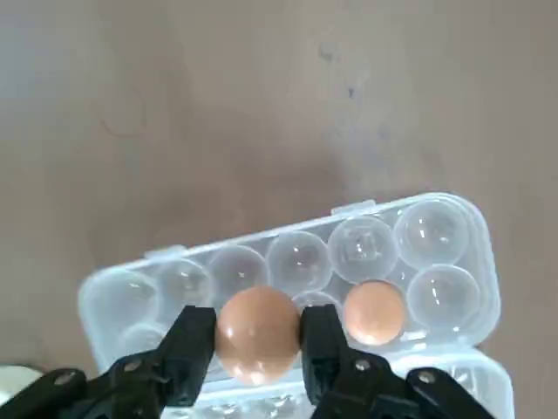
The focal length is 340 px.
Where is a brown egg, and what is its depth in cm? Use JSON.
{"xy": [256, 331], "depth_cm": 12.5}
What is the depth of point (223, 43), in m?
0.261
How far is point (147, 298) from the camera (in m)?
0.280
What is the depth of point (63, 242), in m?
0.303
